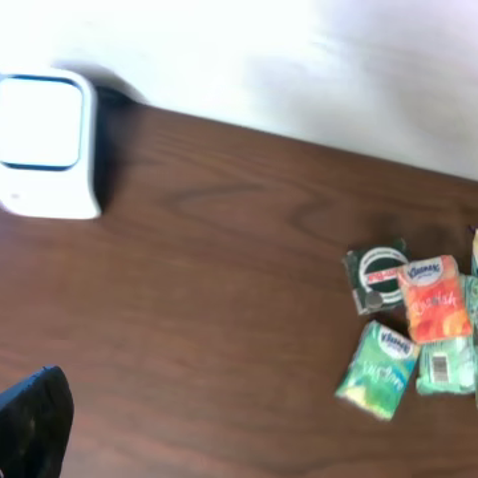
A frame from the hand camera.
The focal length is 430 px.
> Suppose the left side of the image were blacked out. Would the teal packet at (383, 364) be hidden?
no
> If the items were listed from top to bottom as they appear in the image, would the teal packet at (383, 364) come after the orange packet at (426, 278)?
yes
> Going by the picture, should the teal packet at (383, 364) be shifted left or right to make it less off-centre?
left
